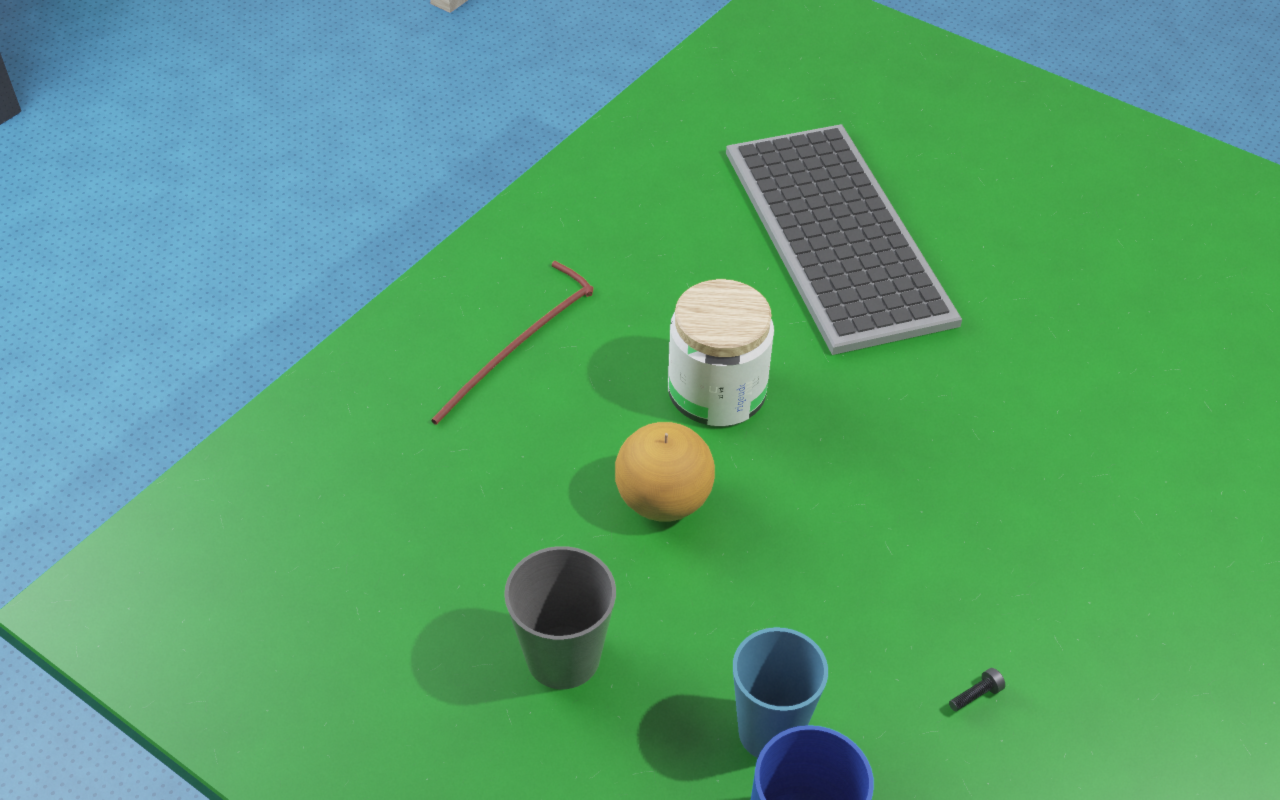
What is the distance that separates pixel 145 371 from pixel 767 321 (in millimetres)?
1228

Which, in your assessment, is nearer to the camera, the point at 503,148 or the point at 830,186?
the point at 830,186

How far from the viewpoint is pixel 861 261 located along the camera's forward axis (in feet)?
4.825

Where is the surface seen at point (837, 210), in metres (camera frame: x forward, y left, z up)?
(1.518, -0.197, 0.189)

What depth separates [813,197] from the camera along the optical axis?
1.531m

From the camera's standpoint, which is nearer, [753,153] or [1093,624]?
[1093,624]

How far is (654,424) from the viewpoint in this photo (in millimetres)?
1262

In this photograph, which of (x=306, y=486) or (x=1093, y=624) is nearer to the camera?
(x=1093, y=624)

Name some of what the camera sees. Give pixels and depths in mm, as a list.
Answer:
- keyboard (841, 240): 1489 mm
- cup (561, 608): 1194 mm

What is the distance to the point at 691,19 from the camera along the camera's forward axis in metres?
2.795

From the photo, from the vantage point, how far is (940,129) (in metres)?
1.632

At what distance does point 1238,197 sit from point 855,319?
46.1 cm

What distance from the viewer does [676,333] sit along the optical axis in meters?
1.305

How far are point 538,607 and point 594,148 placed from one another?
600 millimetres

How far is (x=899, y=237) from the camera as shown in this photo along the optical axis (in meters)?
1.494

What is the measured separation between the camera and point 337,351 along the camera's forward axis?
1.405 meters

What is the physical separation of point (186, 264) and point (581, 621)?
1380mm

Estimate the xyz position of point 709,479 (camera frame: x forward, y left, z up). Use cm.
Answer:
(125.0, -5.7, -6.5)
